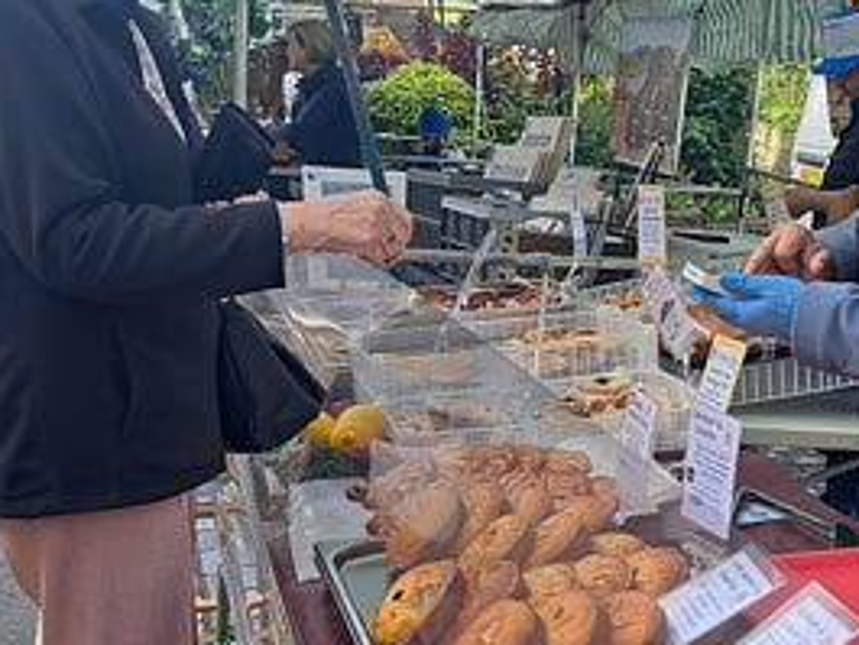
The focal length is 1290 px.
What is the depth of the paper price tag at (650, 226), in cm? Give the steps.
Edges: (651, 184), (652, 266)
Actual span ≈ 21.8 cm
Apparent span = sqrt((652 - 651)^2 + (266 - 184)^2) = 82 px
Depth = focal length * actual span / apparent span = 1290 * 21.8 / 82 = 343.0 cm
